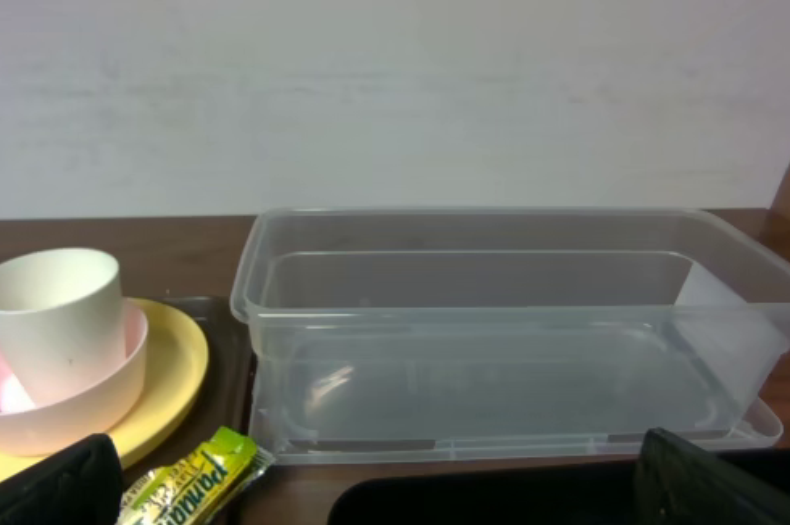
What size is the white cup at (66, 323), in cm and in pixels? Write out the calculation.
Real size ≈ 8.8 cm
Edges: (27, 255), (99, 379)
Size in pixels = √((99 - 27)² + (379 - 255)²) = 143 px
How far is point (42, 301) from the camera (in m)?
0.322
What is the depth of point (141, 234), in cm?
56.5
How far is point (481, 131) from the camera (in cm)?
57.6
